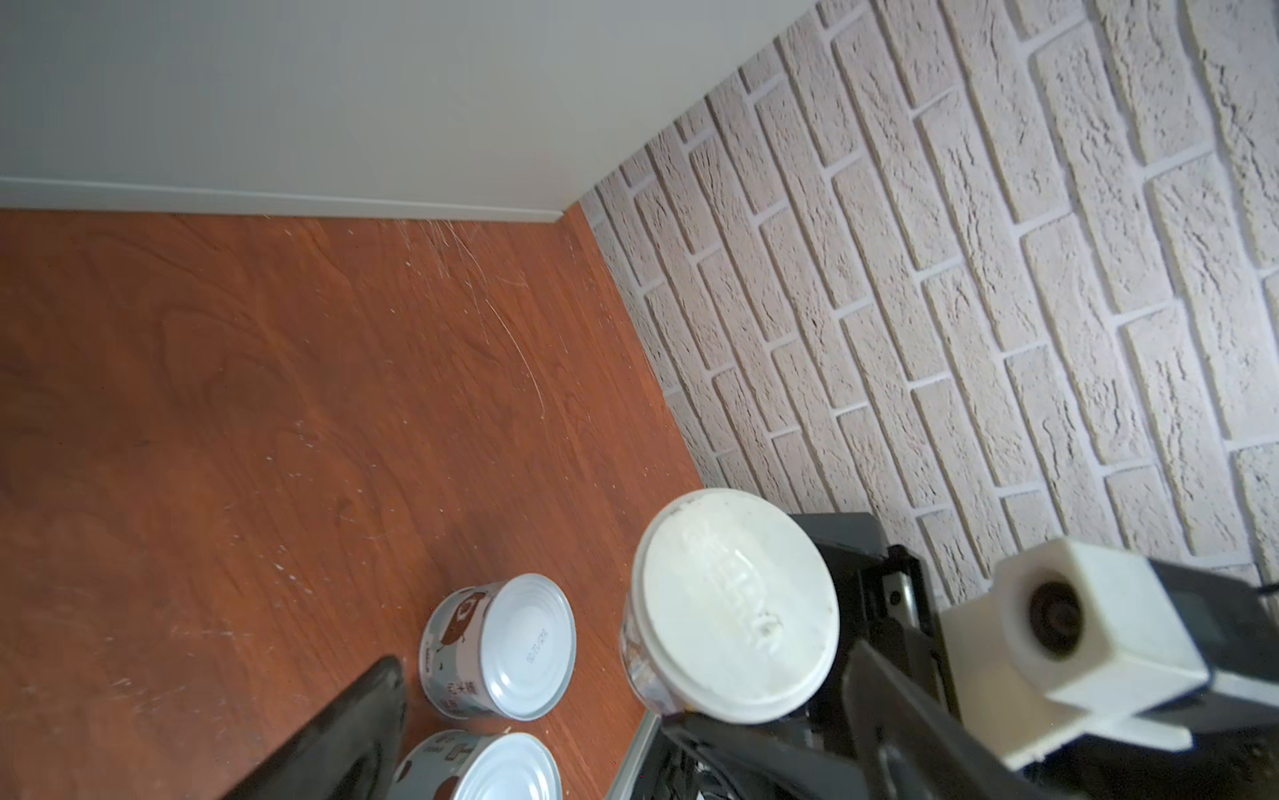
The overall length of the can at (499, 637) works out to 9.5 cm.
